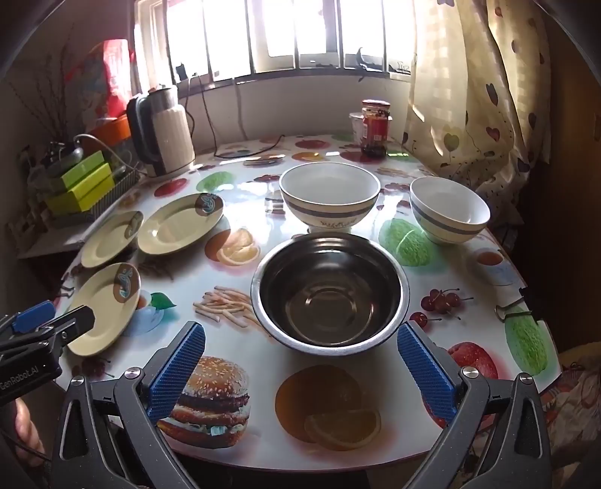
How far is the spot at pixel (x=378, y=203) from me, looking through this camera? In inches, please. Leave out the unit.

13.3

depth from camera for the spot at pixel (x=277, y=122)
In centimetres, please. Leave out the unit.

65.7

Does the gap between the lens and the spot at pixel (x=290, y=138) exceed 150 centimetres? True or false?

False.

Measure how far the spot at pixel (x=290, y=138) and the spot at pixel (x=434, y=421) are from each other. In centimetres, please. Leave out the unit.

72.8

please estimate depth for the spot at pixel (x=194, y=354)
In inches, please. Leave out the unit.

3.6

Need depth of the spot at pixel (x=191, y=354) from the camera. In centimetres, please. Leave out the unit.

8.9

